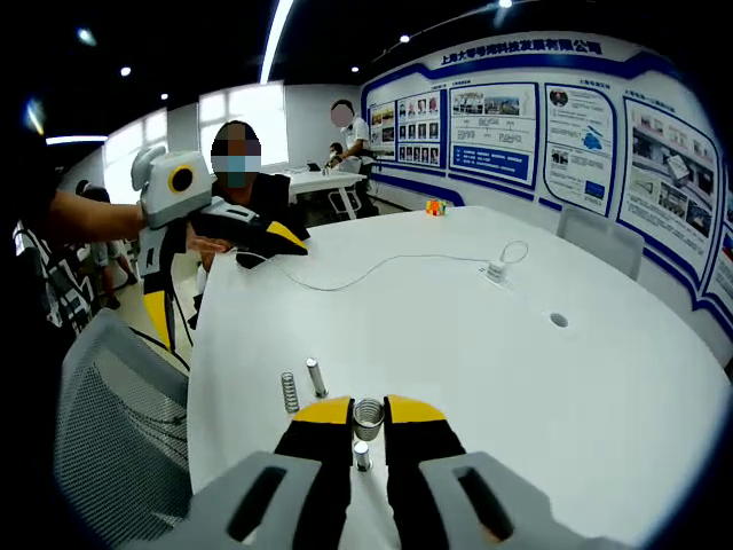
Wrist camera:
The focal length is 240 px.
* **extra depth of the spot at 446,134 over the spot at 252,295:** 198.4 cm
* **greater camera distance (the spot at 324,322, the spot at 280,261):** The spot at 280,261
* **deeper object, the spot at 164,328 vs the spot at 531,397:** The spot at 531,397
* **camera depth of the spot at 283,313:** 39.0 cm
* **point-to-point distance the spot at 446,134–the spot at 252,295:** 292.9 cm
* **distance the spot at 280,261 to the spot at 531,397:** 57.6 cm
